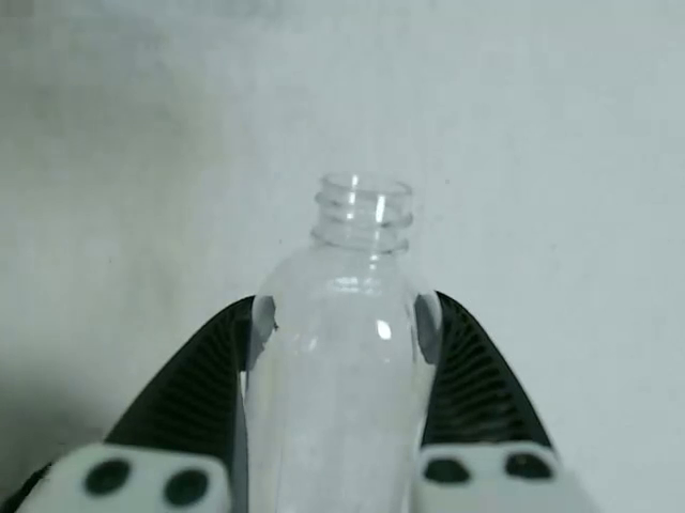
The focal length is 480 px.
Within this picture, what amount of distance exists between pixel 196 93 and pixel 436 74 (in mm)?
111

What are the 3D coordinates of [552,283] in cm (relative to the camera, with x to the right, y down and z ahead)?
(11.7, 1.8, 26.5)

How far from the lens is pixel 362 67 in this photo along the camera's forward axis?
0.224m

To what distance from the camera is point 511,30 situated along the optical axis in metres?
0.234

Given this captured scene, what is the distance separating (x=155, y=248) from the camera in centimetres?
22.1

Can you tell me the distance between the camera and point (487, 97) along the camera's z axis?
23.7 cm

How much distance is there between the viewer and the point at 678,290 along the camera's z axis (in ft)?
0.932

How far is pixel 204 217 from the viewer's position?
223 mm

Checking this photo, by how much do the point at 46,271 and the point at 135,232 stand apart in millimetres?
41

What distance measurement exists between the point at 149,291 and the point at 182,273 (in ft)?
0.056

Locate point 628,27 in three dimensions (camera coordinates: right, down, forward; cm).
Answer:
(15.0, -11.4, 24.9)

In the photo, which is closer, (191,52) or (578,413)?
(191,52)

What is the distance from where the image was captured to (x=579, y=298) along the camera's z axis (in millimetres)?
269

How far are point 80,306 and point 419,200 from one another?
0.541 feet

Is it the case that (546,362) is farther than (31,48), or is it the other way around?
(546,362)

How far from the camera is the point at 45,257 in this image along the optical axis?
0.700ft

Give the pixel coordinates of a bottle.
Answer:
(359, 224)

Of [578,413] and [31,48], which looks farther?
[578,413]
